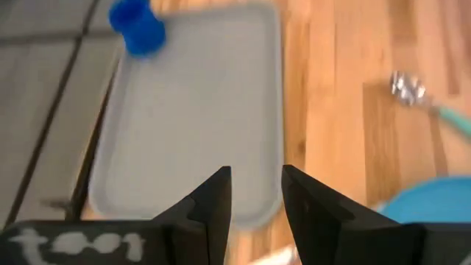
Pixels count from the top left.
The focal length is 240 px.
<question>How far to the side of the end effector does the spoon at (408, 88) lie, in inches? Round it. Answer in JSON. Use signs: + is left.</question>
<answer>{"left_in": -10}</answer>
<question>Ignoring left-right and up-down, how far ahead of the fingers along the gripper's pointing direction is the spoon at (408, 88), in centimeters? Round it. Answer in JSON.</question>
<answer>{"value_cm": 29}</answer>
